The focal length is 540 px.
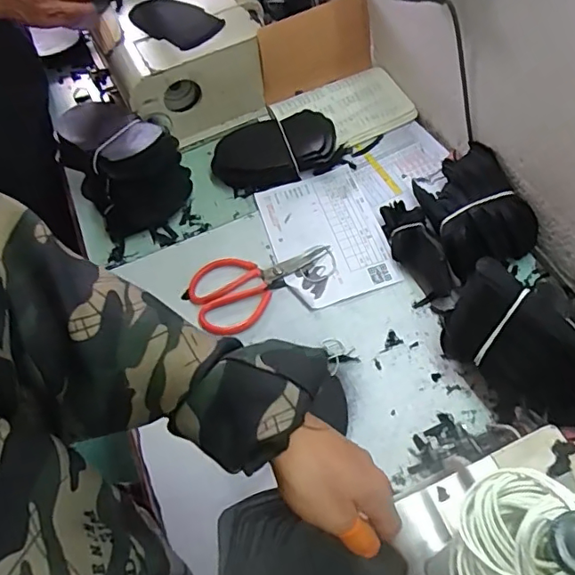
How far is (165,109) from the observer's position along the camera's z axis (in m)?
0.774

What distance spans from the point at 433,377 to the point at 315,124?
0.408 metres

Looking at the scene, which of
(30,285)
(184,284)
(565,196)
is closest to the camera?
(30,285)

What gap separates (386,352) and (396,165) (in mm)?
292

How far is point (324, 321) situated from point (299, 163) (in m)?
0.241

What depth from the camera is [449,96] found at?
2.371ft

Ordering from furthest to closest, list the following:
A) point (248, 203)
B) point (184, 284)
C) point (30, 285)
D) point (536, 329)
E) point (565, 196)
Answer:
point (248, 203)
point (184, 284)
point (565, 196)
point (536, 329)
point (30, 285)

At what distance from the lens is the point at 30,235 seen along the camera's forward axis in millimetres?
356

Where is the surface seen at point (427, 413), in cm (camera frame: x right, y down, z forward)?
(15.5, 13.7, 60.0)

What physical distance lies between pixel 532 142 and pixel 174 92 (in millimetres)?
499

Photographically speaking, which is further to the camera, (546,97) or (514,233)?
(514,233)

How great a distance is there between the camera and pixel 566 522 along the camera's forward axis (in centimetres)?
20.4

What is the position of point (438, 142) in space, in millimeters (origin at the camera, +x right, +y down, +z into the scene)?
(228, -218, 790)

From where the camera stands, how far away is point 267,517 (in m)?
0.376

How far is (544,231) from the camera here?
0.649 meters

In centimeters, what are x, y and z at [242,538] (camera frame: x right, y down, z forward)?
(-2.9, 16.5, 37.2)

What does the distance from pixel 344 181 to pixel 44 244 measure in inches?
19.59

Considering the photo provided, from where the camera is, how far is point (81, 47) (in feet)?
3.234

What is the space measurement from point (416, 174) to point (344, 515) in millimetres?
530

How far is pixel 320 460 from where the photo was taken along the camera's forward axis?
0.344m

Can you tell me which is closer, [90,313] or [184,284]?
[90,313]

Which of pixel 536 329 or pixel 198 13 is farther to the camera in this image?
pixel 198 13

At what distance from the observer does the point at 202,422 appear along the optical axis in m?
0.350
